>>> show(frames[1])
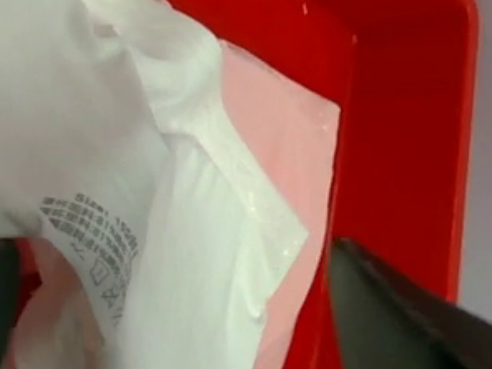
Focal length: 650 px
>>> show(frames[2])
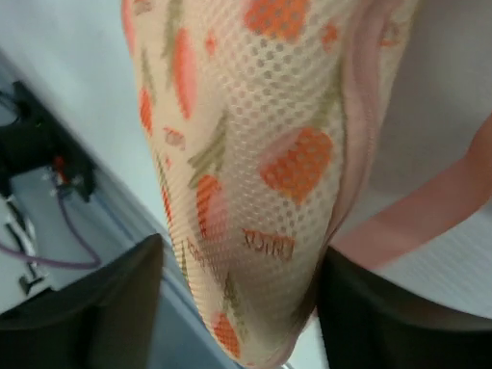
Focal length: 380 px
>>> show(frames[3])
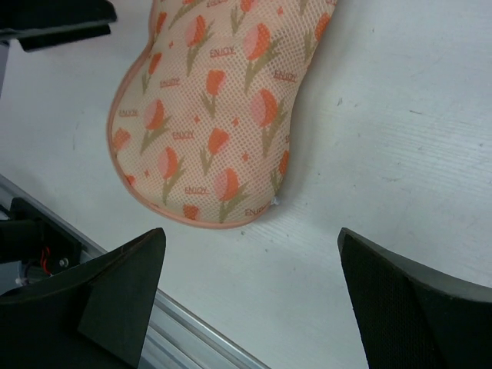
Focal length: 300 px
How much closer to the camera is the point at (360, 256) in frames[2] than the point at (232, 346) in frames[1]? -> 3.7 cm
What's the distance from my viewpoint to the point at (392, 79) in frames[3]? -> 25.0 cm
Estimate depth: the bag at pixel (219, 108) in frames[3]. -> 25.3 cm
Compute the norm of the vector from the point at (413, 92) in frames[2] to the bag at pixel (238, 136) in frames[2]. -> 9.0 cm
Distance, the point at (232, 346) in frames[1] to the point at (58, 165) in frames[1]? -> 10.4 cm
